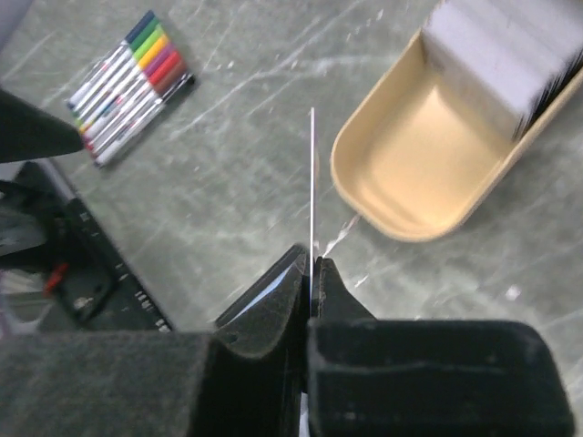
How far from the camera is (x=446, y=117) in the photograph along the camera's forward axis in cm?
27.9

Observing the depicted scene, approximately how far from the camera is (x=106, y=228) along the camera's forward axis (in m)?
0.42

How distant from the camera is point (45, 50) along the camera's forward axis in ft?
1.66

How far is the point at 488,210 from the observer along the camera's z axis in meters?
0.26

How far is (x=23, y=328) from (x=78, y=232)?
0.13 meters

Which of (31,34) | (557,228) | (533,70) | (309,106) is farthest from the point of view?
(31,34)

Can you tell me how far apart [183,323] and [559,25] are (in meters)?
0.36

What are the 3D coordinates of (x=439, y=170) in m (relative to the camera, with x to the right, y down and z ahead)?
(0.108, -0.035, 0.277)

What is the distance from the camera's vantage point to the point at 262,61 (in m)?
0.36

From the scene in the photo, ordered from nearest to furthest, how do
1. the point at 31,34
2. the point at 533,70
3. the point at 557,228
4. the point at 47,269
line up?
the point at 533,70, the point at 557,228, the point at 47,269, the point at 31,34

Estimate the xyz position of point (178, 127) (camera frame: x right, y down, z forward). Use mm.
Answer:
(-109, -88, 397)

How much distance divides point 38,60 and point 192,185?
0.29 m

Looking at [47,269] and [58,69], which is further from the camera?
[58,69]

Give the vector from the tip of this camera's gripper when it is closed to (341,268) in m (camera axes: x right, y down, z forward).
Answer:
(0.029, 0.021, 0.158)

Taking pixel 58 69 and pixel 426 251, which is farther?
pixel 58 69

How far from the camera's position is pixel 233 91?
372mm

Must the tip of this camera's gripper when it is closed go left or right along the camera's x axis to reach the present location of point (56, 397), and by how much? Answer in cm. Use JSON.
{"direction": "left", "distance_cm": 2.8}

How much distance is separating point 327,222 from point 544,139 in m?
0.17

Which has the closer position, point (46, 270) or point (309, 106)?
point (309, 106)

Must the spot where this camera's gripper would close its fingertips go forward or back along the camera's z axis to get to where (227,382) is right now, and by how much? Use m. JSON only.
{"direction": "back", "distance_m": 0.109}

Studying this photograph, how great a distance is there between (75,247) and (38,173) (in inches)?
4.34

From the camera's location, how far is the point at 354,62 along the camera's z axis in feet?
1.05

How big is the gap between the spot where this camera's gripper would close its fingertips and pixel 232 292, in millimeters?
214

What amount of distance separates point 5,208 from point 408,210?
0.34m

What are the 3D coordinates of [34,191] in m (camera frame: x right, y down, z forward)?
(-0.282, -0.030, 0.463)

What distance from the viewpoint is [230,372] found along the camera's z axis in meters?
0.04

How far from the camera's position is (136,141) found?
420 millimetres
